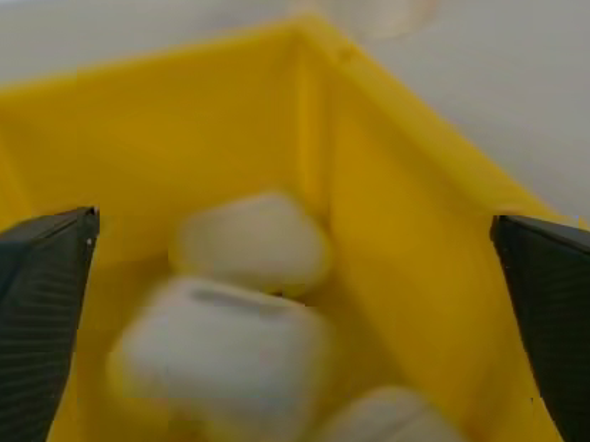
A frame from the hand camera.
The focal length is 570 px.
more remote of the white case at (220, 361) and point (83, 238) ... white case at (220, 361)
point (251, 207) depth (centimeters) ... 20.5
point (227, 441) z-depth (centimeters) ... 14.2
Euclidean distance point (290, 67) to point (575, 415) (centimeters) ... 14.4
